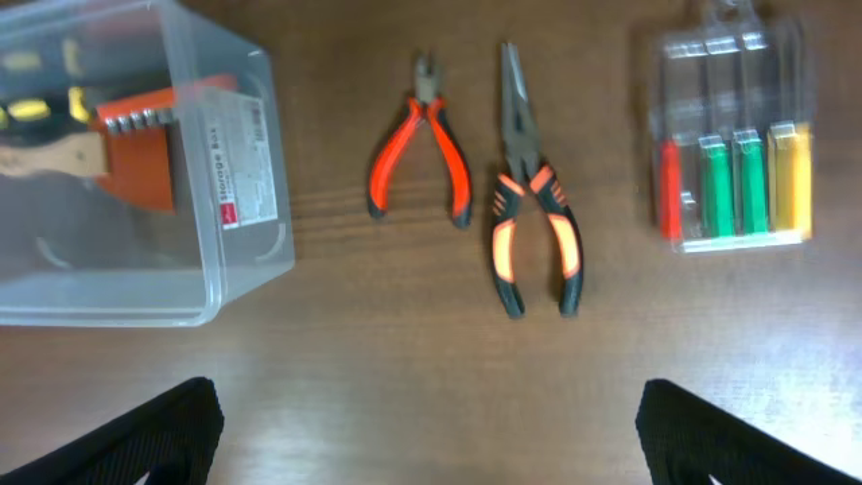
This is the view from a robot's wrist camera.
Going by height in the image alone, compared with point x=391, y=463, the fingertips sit higher.
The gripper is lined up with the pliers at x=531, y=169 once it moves 6cm right and 0cm up.
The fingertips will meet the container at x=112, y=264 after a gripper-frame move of 29cm left, 11cm down and 28cm forward.
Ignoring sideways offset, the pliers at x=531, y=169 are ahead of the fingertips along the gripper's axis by 18cm.
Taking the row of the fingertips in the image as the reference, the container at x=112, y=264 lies above it.
